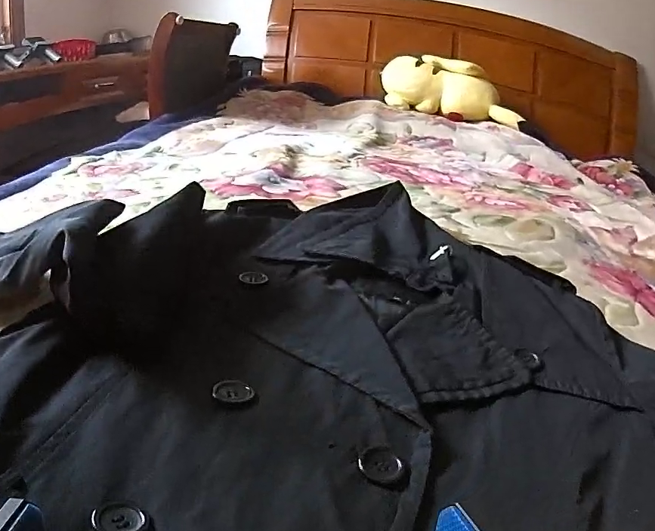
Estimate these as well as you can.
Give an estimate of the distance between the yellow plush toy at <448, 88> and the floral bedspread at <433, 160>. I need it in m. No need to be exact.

approximately 0.48 m

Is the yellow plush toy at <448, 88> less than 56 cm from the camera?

no

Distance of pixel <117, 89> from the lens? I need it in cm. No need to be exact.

approximately 155 cm

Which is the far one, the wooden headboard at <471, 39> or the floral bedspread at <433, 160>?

the wooden headboard

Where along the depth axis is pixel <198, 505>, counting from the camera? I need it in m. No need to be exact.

approximately 0.17 m

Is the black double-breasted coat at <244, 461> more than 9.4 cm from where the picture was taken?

yes

